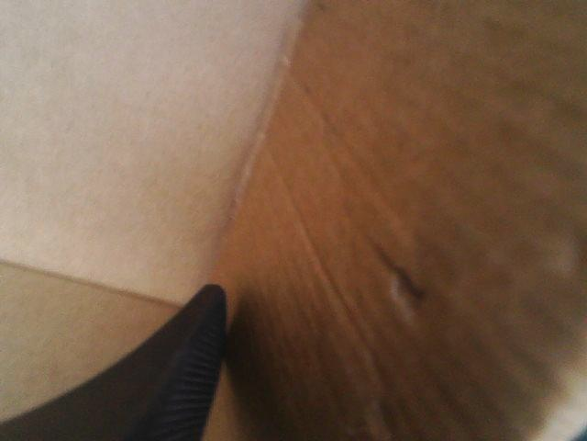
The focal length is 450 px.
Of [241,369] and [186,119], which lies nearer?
[241,369]

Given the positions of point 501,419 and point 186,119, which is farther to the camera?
point 186,119

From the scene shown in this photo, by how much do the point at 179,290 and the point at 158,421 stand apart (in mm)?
119

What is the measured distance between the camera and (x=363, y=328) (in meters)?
0.076

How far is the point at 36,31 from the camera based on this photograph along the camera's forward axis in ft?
0.510

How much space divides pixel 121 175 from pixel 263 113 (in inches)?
2.30

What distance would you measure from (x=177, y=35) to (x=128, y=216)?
0.228ft

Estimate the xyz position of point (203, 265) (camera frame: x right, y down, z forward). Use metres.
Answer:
(-0.035, 0.026, 0.179)

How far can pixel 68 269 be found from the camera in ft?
0.599

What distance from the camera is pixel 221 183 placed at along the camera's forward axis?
0.555 feet

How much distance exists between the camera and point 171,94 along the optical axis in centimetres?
16.0

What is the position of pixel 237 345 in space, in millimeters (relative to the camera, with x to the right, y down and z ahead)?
(-15, 41, 127)

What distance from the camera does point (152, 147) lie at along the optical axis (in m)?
0.166

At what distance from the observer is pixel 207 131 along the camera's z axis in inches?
6.44

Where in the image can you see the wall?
(413, 230)

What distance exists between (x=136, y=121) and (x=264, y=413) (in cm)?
11.0

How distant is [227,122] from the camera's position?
0.162 meters
